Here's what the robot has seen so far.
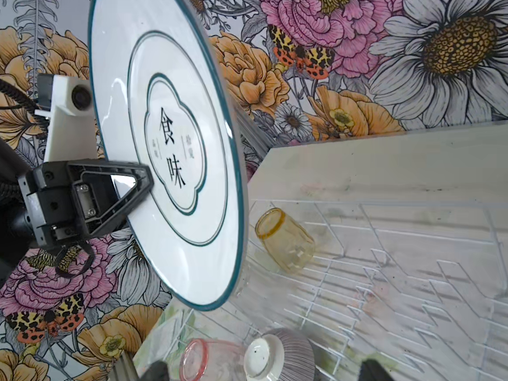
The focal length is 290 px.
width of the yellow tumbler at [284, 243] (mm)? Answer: 73
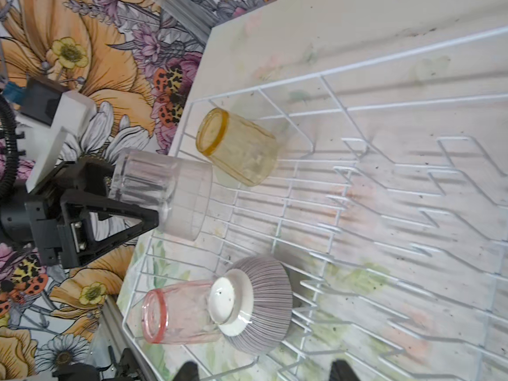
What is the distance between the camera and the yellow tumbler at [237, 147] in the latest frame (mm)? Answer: 383
